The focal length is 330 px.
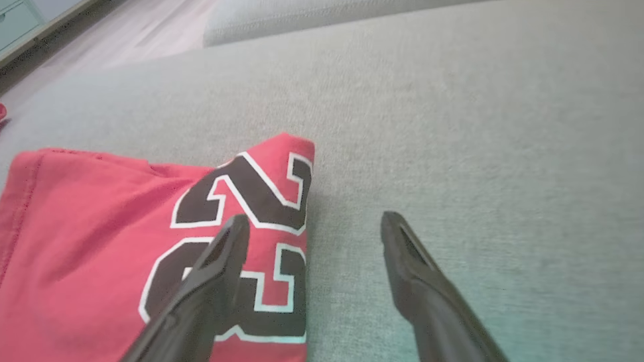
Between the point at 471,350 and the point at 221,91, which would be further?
the point at 221,91

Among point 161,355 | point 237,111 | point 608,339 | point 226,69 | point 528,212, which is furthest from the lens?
point 226,69

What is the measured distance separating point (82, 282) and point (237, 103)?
181 millimetres

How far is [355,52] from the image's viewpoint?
303 mm

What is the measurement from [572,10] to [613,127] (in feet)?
0.531

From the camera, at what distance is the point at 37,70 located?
1.896 m

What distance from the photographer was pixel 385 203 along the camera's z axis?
0.177 meters

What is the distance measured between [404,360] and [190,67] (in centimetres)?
36.9

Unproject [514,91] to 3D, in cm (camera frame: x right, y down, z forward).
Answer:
(12.3, -5.8, 21.5)

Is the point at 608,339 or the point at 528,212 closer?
the point at 608,339

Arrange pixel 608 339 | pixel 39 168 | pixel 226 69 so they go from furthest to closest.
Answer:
pixel 226 69 → pixel 39 168 → pixel 608 339

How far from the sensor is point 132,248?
162mm

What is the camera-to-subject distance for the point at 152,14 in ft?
6.885

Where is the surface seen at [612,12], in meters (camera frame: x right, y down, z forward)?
(0.236, -0.137, 0.268)

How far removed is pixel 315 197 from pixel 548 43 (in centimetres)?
21.1

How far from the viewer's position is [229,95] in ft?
0.975

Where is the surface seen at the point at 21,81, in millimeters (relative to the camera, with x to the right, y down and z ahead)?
(-1761, -586, 1824)

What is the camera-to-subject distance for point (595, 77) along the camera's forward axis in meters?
0.209

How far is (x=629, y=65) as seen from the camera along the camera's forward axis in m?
0.211

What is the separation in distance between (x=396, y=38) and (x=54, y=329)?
32.0cm

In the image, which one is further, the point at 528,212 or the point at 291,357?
the point at 528,212

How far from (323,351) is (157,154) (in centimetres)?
20.4

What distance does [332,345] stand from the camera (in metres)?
0.140
